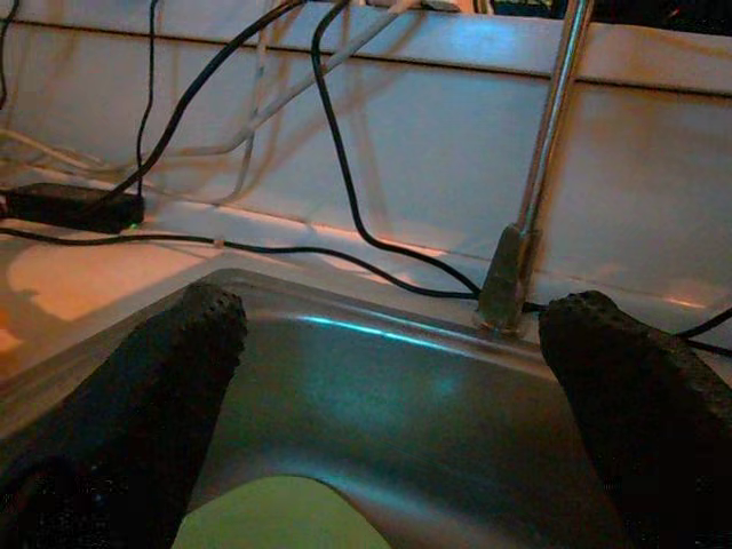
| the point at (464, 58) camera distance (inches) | 13.8 |
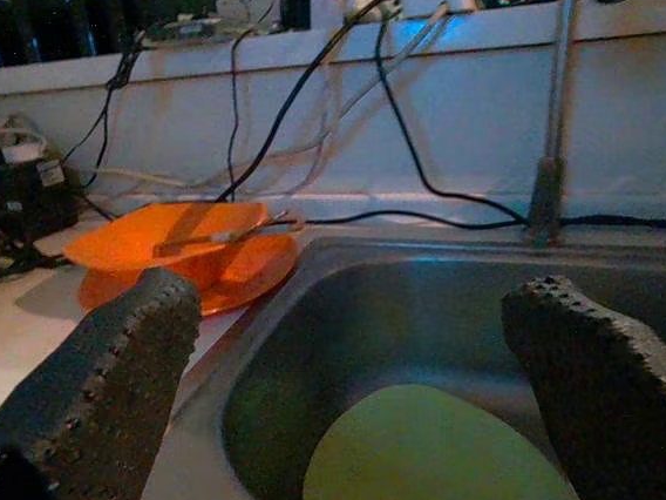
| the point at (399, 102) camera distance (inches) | 21.4 |
